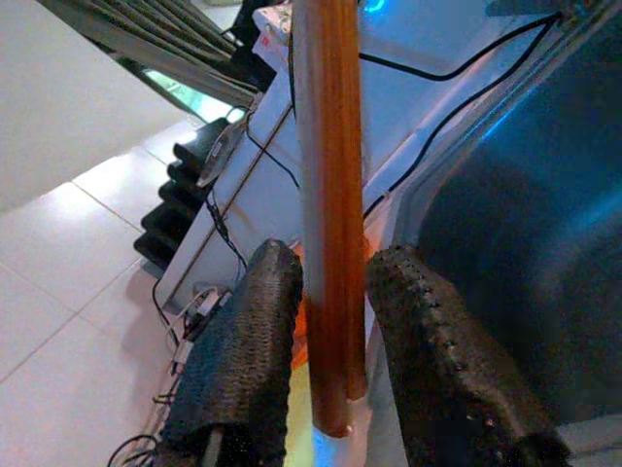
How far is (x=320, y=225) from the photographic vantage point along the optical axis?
9.4cm

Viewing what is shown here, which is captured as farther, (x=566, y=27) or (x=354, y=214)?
(x=566, y=27)

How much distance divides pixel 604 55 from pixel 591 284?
214 millimetres

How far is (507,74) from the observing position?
43.5 cm

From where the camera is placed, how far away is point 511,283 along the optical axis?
16.29 inches

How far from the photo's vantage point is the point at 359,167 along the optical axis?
9.1 cm

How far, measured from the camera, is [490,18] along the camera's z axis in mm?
416

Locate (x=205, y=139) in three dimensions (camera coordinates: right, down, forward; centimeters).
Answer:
(-22.2, -19.3, 84.5)

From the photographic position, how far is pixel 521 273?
41.8 centimetres

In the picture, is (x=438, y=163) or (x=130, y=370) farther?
(x=130, y=370)

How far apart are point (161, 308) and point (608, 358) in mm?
1029

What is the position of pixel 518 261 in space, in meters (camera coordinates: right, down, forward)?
(0.231, 0.036, 0.420)

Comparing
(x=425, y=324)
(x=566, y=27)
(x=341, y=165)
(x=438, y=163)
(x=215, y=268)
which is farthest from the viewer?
(x=215, y=268)

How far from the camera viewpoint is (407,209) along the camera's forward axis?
47.4 centimetres

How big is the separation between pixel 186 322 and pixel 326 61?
0.99 m

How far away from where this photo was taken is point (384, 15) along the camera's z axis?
449 millimetres

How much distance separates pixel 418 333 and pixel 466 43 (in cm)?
45.8

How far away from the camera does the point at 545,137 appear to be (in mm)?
376

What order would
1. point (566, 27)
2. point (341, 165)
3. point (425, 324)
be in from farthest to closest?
point (566, 27)
point (341, 165)
point (425, 324)

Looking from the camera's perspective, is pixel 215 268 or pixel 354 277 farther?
pixel 215 268

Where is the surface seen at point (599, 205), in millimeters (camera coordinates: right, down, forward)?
(294, -23, 386)

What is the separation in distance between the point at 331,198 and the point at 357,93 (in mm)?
25

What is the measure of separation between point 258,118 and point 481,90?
304 mm
